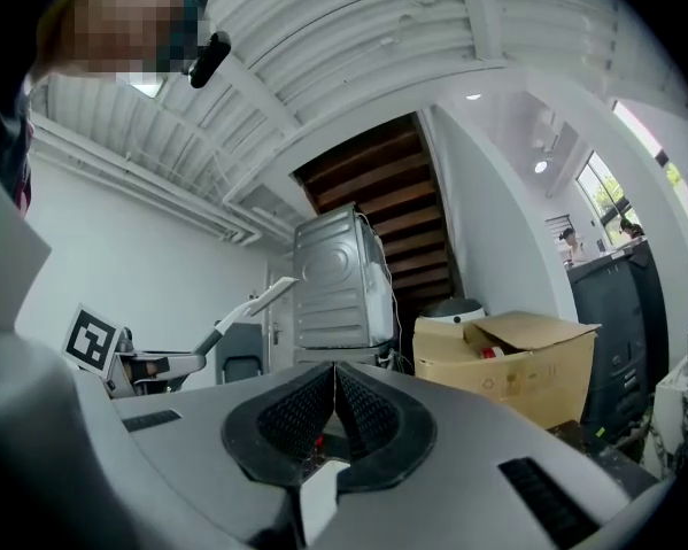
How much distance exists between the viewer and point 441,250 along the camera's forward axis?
6.222ft

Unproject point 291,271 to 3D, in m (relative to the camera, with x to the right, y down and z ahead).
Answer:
(-0.942, -0.061, 3.011)

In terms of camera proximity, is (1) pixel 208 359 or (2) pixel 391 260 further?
(2) pixel 391 260

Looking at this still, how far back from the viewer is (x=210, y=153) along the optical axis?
1202mm

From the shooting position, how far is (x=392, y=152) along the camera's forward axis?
133.1cm

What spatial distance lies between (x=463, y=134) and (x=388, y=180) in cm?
78.0

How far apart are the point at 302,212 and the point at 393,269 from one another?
4.240 ft

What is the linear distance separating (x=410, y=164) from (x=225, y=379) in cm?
277.6

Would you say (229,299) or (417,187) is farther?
(229,299)

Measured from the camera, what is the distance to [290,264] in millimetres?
3042

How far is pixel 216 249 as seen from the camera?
1.876 m

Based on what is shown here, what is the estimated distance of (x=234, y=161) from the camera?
3.962 feet

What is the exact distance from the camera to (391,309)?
39.15 inches

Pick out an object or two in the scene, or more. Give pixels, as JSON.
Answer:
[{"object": "squeegee", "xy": [245, 307]}]

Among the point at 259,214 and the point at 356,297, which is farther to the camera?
the point at 259,214

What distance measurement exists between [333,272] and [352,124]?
1.132m

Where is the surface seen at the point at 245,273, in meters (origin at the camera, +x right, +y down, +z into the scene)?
(-1.357, -0.014, 2.192)

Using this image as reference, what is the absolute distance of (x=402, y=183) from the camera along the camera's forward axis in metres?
1.521
